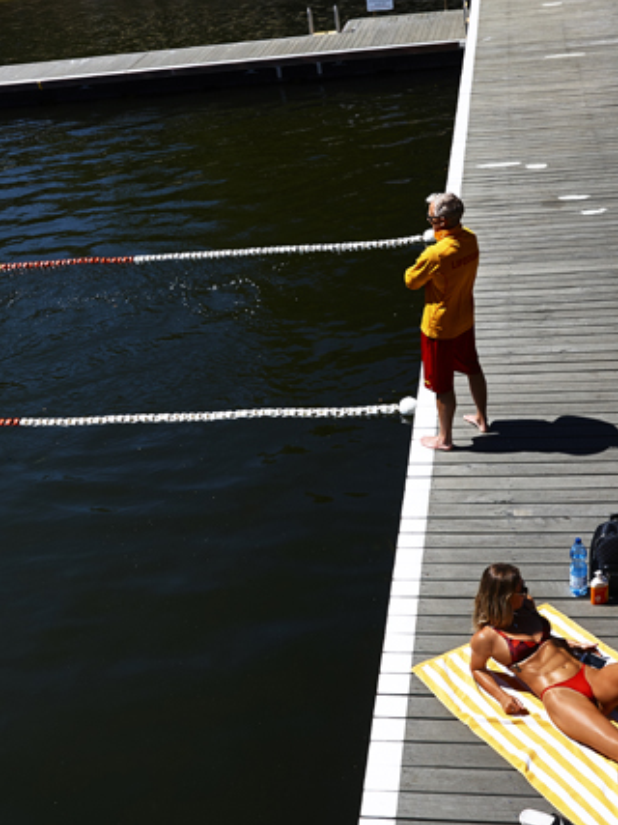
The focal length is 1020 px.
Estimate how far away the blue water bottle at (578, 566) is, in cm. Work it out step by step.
Endpoints: (578, 536), (578, 597)
Physical size ≈ 34.9 cm
Apparent size = 597 - 536 = 61 px
Depth = focal length · physical size / apparent size = 1020 · 34.9 / 61 = 583.6 cm
